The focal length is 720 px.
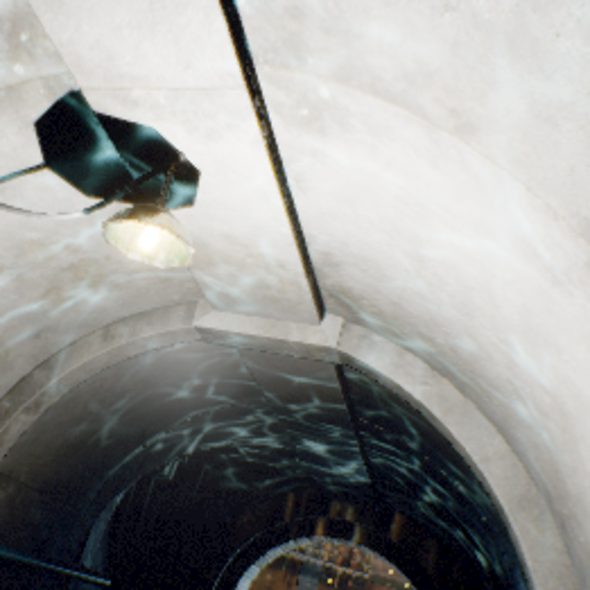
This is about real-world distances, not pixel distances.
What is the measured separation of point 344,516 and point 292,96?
30.8 ft

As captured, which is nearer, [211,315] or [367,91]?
[367,91]

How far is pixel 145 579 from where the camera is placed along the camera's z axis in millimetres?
10667

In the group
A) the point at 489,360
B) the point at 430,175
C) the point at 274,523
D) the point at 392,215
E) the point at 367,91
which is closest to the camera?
the point at 367,91

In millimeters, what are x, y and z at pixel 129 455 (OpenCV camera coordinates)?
(-1824, 1758, 7648)

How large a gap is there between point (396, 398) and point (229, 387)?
70.9 inches

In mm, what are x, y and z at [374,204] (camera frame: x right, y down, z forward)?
(342, -429, 3642)

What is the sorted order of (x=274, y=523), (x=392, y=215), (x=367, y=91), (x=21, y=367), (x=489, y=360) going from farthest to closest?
1. (x=274, y=523)
2. (x=21, y=367)
3. (x=489, y=360)
4. (x=392, y=215)
5. (x=367, y=91)

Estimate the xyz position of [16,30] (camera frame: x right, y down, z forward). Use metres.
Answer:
(-1.24, -1.18, 3.06)

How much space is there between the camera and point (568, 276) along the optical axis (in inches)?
108

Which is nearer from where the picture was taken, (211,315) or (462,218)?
(462,218)

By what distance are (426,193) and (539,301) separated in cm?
62

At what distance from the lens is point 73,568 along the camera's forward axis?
7.24 m

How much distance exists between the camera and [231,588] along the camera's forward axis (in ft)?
37.2

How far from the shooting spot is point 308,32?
2788 millimetres

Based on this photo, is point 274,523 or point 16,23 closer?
point 16,23

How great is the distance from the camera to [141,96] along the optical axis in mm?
3225

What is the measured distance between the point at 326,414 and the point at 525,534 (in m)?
2.96

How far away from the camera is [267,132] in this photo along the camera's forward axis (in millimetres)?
3433

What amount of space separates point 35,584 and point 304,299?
14.3 feet

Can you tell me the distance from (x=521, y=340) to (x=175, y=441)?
5.36 meters

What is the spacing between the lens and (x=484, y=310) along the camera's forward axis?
12.0 feet

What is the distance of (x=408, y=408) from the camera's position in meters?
6.27
